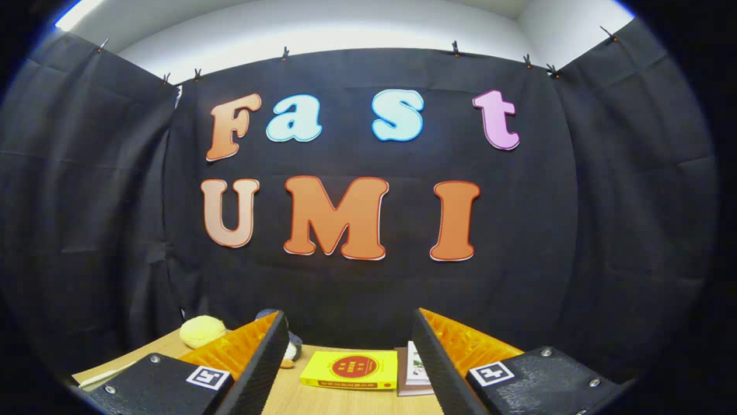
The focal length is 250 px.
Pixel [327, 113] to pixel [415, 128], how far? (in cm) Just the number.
32.3

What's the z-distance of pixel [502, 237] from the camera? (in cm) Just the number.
79.6

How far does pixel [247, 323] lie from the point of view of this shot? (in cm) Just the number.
89.1

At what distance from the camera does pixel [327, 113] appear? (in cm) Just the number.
86.8

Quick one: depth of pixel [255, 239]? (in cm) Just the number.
88.9

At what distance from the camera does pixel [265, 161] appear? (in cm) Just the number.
88.9

